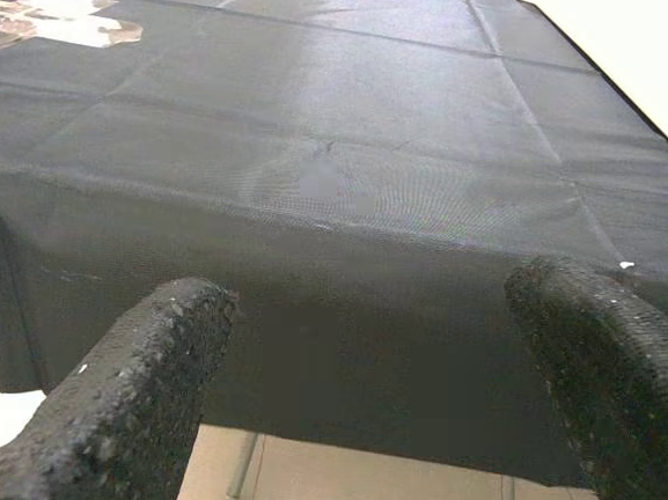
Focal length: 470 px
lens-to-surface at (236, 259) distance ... 20.3 centimetres
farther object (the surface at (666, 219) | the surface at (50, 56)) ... The surface at (50, 56)
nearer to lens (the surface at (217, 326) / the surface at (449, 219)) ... The surface at (217, 326)
